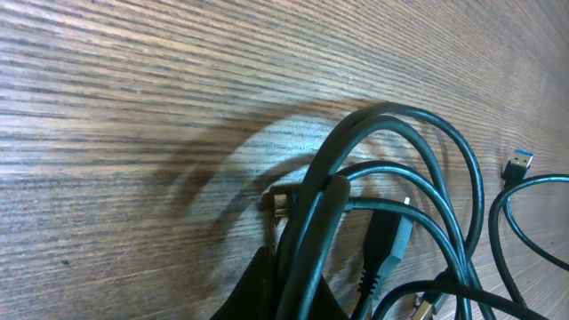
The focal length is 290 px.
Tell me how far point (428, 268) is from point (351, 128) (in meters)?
0.15

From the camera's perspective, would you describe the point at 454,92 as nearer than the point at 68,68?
No

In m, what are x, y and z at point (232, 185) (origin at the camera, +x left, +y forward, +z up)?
(0.019, 0.103, -0.009)

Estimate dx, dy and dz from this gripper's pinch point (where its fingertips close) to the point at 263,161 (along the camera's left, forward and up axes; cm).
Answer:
(0.7, 1.5, 3.3)

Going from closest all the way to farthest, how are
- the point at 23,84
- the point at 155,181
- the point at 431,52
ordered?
the point at 23,84, the point at 155,181, the point at 431,52

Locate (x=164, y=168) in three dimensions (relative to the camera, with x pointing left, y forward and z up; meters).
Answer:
(0.037, 0.089, -0.002)

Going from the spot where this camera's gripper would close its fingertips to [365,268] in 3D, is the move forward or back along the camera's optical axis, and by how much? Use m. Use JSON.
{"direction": "forward", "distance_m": 0.051}

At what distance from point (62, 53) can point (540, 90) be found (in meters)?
0.39

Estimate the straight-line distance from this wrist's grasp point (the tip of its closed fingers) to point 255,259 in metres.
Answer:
0.01

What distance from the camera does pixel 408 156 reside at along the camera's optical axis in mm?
164

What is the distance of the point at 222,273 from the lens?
106 millimetres

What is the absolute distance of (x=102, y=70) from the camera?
0.08 m

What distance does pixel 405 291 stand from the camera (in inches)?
6.26

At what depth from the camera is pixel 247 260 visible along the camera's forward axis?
0.366 feet

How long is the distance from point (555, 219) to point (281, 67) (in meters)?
0.48

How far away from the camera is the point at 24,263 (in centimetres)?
7.3

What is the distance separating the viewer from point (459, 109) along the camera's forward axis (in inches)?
7.70

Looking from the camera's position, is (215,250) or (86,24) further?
(215,250)

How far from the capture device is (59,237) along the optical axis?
0.08 meters

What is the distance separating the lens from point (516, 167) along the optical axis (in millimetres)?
254

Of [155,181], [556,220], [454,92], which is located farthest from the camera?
[556,220]

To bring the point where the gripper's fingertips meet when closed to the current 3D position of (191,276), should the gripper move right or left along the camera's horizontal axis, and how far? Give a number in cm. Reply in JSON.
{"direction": "left", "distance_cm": 3.1}

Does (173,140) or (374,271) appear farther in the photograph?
(374,271)

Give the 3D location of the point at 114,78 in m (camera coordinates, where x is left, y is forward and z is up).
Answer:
(0.047, 0.079, 0.023)

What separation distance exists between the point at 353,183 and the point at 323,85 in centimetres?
4.9

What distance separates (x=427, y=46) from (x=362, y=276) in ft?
0.43

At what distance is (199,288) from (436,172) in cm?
13.0
